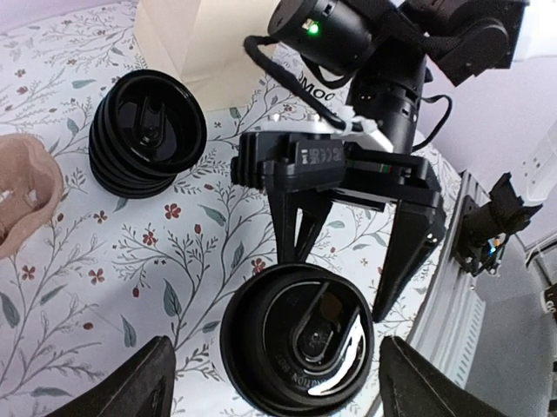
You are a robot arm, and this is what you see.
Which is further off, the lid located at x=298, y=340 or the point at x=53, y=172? The point at x=53, y=172.
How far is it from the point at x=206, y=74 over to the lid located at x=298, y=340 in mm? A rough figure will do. Around 276 mm.
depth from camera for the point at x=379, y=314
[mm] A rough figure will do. Around 166 mm.
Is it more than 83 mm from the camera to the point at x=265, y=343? Yes.
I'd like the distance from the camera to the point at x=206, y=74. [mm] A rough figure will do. Around 294 mm.
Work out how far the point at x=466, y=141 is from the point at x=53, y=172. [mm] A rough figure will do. Around 756 mm.
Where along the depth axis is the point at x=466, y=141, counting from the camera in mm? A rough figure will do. Around 595 mm.
